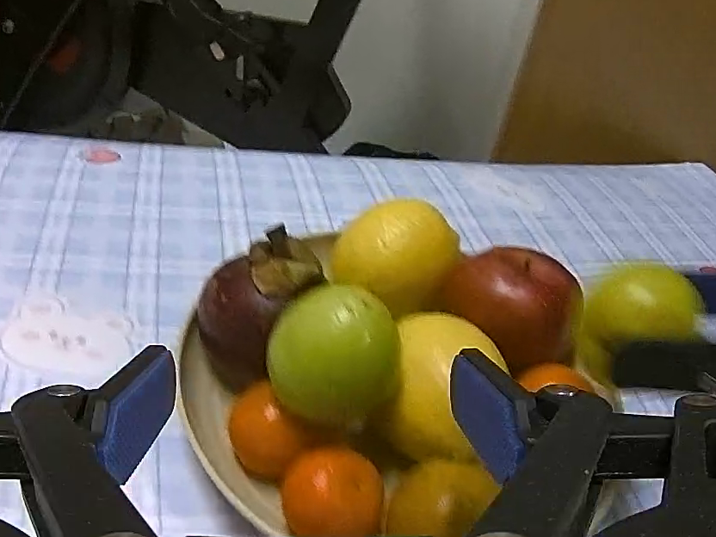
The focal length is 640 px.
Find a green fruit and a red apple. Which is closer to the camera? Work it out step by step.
Green fruit: pixel (334, 342), depth ≈ 19.9 cm
Red apple: pixel (516, 295), depth ≈ 26.0 cm
Depths: 19.9 < 26.0
Closer: green fruit
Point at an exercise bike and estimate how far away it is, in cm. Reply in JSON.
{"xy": [76, 35], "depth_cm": 109.7}
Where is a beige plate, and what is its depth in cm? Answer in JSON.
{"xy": [205, 404], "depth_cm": 23.6}
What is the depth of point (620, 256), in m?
0.405
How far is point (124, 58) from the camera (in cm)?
110.7
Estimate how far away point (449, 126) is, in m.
1.313
